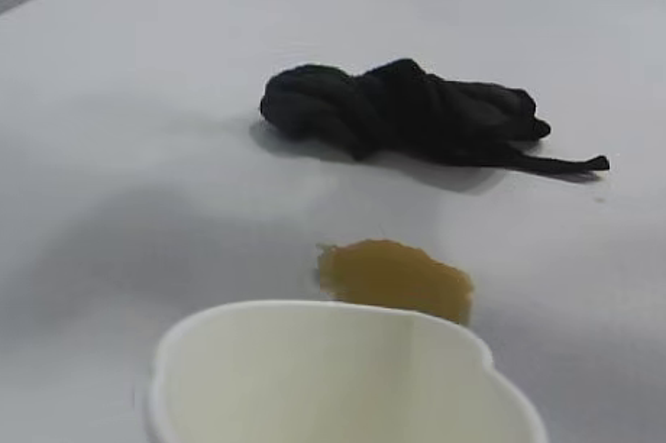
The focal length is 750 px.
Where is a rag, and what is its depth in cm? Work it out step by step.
Location: (407, 109)
Endpoints: (261, 99), (545, 123)
Size in the image = sqrt((545 - 261)^2 + (123 - 99)^2) = 285 px
Actual size: about 11.7 cm
Depth = focal length * actual size / size in the image = 750 * 11.7 / 285 = 30.8 cm
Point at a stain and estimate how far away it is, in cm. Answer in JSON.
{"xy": [395, 275], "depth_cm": 25.1}
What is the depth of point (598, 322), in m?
0.248
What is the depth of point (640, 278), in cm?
26.8
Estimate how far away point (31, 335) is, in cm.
22.3
